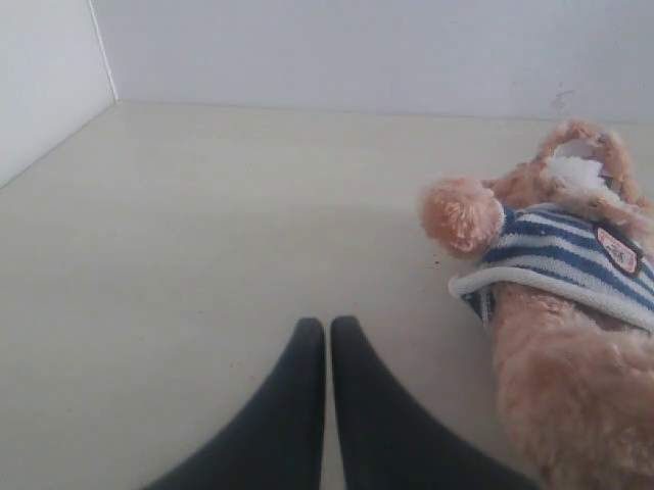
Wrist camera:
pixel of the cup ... Not in frame.
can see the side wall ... Yes.
